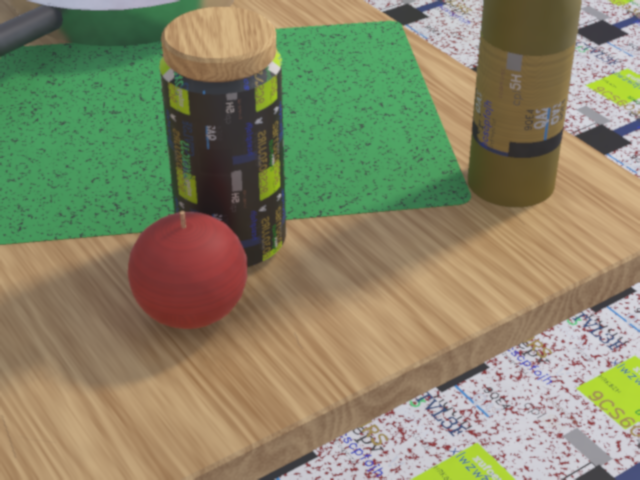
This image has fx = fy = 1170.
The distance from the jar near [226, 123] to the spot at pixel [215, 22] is 6 cm.
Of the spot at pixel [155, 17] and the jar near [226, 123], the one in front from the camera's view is the jar near [226, 123].
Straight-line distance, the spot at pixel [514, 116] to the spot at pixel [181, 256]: 24 cm.
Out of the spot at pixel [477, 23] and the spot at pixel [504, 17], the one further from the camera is the spot at pixel [477, 23].
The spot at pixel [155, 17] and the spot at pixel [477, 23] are 185 cm apart.
